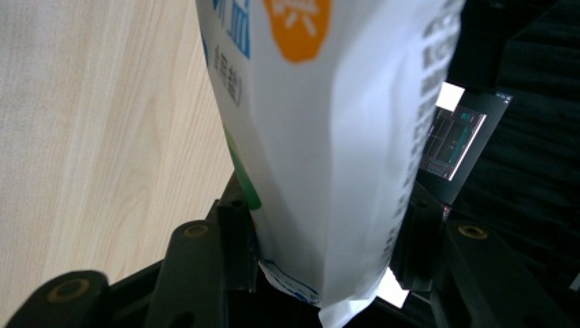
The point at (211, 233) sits 7.1 centimetres from the camera.
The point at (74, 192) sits 18.9 centimetres from the camera.
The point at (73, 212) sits 19.4 centimetres from the camera.
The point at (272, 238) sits 7.7 centimetres from the camera.
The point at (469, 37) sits 127.9 centimetres from the camera.
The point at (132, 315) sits 6.1 centimetres from the camera.
